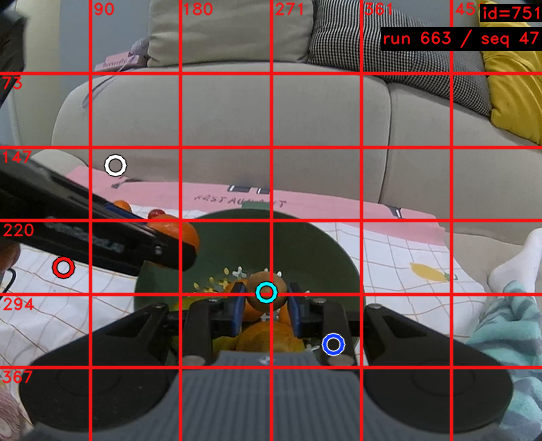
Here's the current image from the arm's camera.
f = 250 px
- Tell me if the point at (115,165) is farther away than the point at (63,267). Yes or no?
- yes
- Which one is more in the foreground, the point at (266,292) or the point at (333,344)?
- Weighing the point at (266,292) against the point at (333,344) for camera distance, the nearer is the point at (333,344).
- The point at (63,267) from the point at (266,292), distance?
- The vector from the point at (63,267) to the point at (266,292) has a length of 34.3 cm.
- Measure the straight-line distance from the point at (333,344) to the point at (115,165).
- From the point at (333,344) to the point at (115,165) it is 66.1 cm.
